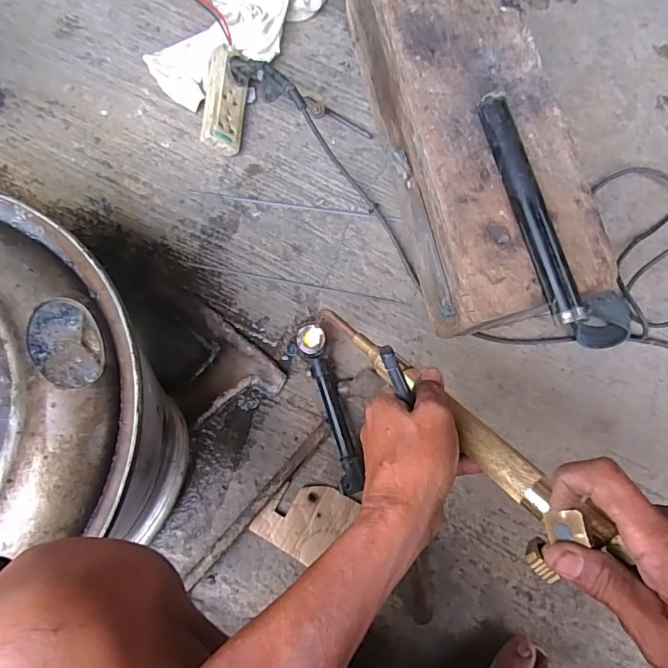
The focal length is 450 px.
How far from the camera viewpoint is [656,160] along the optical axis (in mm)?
638

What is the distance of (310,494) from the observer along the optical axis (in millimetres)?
546

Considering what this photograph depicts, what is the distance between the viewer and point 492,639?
530mm

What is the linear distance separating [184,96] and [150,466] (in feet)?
1.631

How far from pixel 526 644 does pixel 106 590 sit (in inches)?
19.02

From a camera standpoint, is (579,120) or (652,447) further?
(579,120)

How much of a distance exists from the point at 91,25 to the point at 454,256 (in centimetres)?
63.6

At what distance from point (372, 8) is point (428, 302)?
35.1 cm

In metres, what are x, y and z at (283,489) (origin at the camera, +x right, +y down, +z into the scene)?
(-0.061, 0.188, 0.549)

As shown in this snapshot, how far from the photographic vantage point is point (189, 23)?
0.658 meters

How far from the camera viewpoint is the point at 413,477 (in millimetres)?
282

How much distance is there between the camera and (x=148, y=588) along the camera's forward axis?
0.852ft

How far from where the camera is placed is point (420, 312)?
1.936 ft

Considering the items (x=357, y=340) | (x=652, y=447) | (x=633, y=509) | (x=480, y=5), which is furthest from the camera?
(x=652, y=447)

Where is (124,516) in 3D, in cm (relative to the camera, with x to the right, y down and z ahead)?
(-21.5, 18.7, 46.2)

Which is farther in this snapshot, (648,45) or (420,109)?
(648,45)

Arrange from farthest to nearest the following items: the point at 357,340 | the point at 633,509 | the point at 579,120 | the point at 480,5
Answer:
the point at 579,120
the point at 480,5
the point at 357,340
the point at 633,509

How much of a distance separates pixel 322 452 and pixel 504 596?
27.5 centimetres

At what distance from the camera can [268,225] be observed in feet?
1.992

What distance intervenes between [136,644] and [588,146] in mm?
748

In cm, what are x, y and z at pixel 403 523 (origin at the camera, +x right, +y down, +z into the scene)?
(4.1, 11.2, 26.7)

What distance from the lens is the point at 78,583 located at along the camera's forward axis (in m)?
0.229
